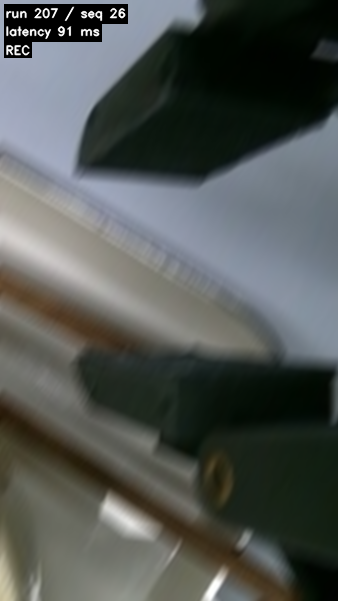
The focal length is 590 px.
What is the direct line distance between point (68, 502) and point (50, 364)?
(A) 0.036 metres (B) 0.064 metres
(A) 0.036 metres
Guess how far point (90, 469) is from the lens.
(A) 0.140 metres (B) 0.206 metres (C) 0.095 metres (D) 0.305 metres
(A) 0.140 metres
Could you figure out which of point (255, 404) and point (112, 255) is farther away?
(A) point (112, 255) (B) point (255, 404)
(A) point (112, 255)
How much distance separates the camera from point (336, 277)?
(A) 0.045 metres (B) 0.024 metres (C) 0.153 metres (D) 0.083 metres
(C) 0.153 metres
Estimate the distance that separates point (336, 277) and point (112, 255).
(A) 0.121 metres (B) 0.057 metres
(B) 0.057 metres
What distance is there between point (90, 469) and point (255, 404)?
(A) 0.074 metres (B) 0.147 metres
(A) 0.074 metres
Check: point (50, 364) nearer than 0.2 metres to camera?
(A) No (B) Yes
(B) Yes
